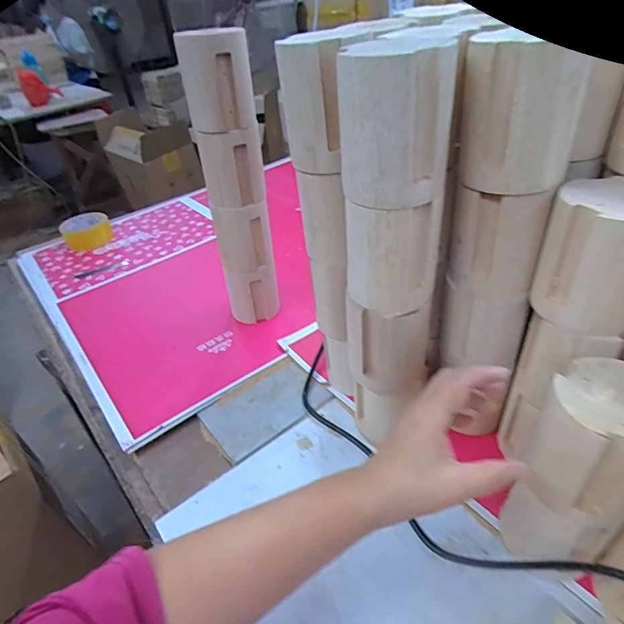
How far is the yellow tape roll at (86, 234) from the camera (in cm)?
99.1
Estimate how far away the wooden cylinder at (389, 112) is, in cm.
30.6
